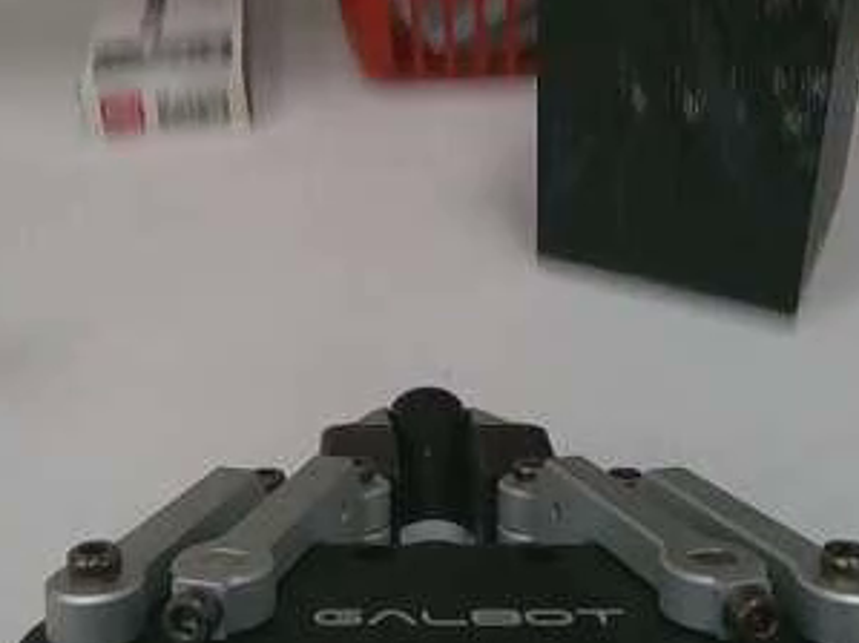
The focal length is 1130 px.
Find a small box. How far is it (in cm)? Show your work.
Pixel: (168, 30)
Opposite edges: (89, 38), (247, 30)
Size in the image = √((247 - 89)² + (38 - 30)²) = 158 px
Actual size ≈ 5.9 cm
Distance from the camera = focal length × actual size / size in the image = 1130 × 5.9 / 158 = 42.2 cm
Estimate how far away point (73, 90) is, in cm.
43.2
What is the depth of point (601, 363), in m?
0.282
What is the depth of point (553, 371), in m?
0.280
